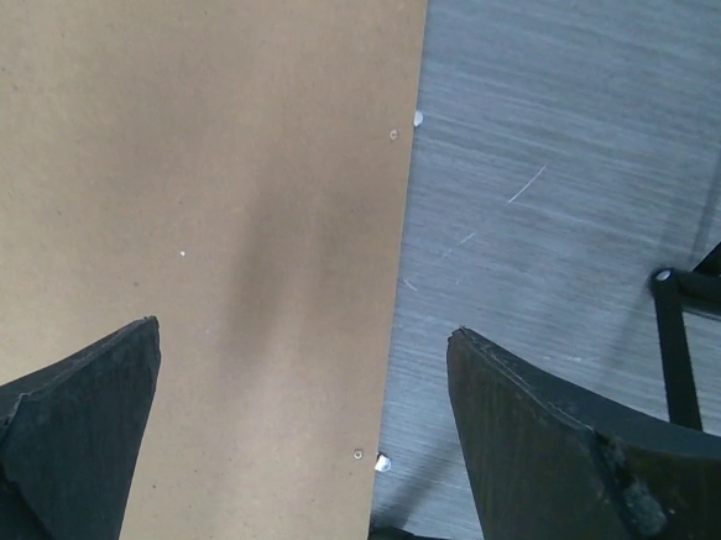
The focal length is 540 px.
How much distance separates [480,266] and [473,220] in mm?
24

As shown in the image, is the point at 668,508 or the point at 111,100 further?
the point at 111,100

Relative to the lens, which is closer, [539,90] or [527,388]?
[527,388]

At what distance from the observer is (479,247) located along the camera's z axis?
11.42 inches

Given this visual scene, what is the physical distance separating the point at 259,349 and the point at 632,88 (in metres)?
0.240

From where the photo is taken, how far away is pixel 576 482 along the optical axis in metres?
0.080

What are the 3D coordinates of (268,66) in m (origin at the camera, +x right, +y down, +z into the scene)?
(-0.048, -0.106, 0.275)

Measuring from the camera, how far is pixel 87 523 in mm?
99

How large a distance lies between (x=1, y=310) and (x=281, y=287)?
0.489ft

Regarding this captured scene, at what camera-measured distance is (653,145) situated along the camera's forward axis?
0.976 ft

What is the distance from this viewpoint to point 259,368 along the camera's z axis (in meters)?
0.279

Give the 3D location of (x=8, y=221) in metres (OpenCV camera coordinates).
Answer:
(-0.186, -0.026, 0.264)

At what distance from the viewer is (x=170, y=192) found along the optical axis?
0.272 m

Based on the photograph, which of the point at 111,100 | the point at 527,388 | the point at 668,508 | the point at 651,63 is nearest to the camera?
the point at 668,508

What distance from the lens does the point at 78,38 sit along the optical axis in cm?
26.5

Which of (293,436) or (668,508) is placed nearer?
(668,508)

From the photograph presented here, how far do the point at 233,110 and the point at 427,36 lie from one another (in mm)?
109

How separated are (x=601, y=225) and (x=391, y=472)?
0.173 meters

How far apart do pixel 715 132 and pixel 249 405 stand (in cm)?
28.6

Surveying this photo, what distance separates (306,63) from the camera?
0.909 ft

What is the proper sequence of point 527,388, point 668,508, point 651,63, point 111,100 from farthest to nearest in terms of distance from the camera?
point 651,63
point 111,100
point 527,388
point 668,508

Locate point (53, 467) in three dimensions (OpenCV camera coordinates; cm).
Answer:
(-5.2, 3.4, 8.6)

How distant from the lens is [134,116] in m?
0.269
